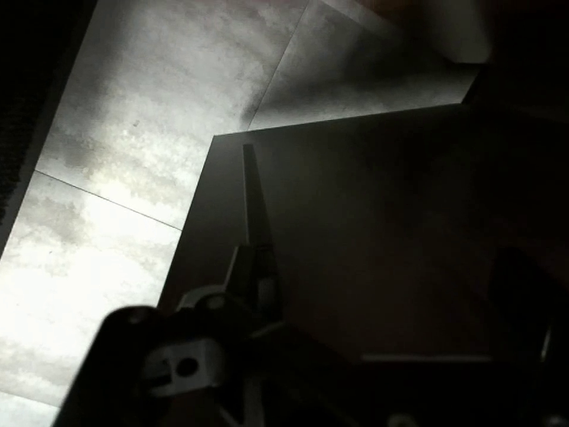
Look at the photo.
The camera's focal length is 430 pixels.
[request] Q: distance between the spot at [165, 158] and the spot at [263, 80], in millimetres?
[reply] roughly 221 millimetres
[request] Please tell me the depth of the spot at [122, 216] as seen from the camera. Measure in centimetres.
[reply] Its depth is about 80.5 centimetres.
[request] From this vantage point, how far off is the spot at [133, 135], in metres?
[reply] It's 0.764 metres away.
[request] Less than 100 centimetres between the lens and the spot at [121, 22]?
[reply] Yes.
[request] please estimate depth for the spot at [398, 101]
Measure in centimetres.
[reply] I'd estimate 79.0 centimetres.
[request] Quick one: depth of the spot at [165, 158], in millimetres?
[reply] It's about 781 millimetres away.
